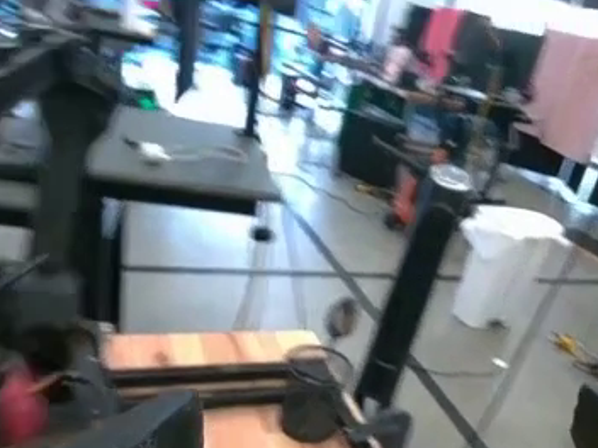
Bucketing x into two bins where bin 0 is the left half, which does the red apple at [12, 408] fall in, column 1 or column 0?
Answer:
Column 0.
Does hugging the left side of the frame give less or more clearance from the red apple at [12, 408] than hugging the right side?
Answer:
Less.
